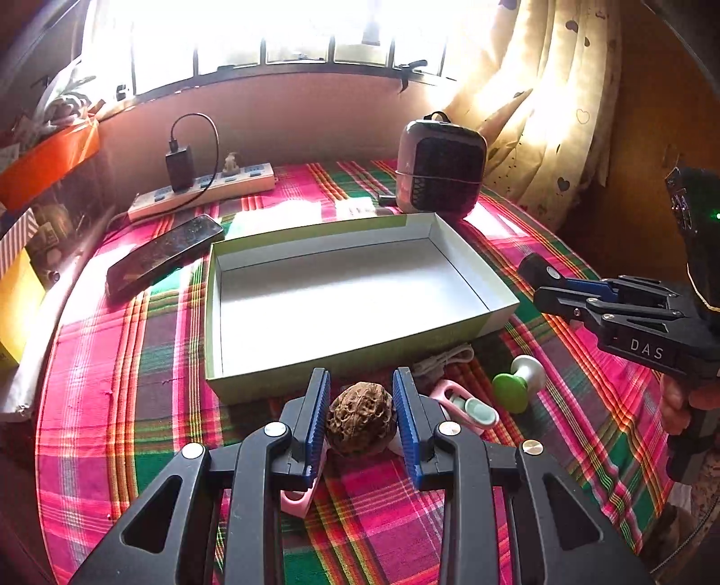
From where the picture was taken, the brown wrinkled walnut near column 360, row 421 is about 9.3 cm away.
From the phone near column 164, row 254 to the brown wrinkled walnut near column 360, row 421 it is 28.9 cm.
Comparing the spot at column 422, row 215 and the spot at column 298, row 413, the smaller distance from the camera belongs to the spot at column 298, row 413.
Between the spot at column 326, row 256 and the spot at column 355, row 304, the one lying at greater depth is the spot at column 326, row 256.
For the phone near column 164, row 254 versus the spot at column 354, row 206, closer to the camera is the phone near column 164, row 254.
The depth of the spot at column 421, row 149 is 28.6 cm.
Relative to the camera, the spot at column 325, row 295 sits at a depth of 24.0 cm.
